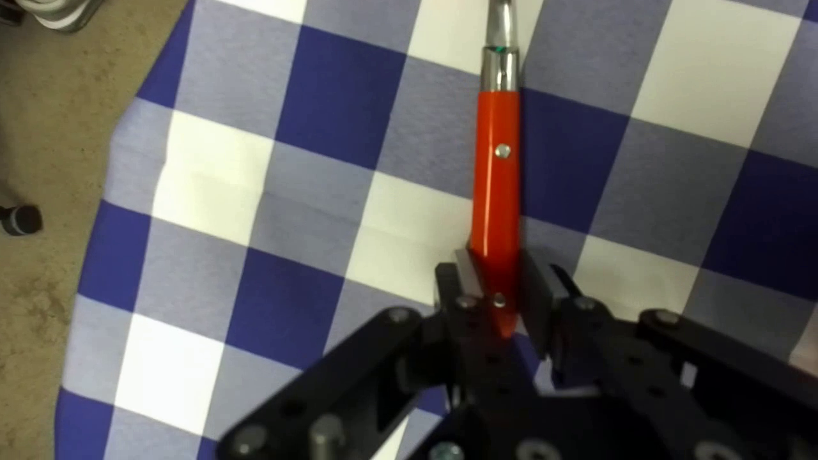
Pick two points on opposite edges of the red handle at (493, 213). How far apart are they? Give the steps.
Real size ~ 1.6 cm
Edges: (472, 213), (519, 214)
Apparent size = sqrt((519 - 472)**2 + (214 - 213)**2) = 47 px
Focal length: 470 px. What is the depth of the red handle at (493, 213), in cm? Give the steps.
Distance from the camera = focal length * real size / apparent size = 470 * 1.6 / 47 = 16.0 cm
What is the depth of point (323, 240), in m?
0.183
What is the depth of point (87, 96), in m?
0.938
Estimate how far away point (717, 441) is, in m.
0.076
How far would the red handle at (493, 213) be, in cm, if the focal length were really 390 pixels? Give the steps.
Distance from the camera = focal length * real size / apparent size = 390 * 1.6 / 47 = 13.3 cm
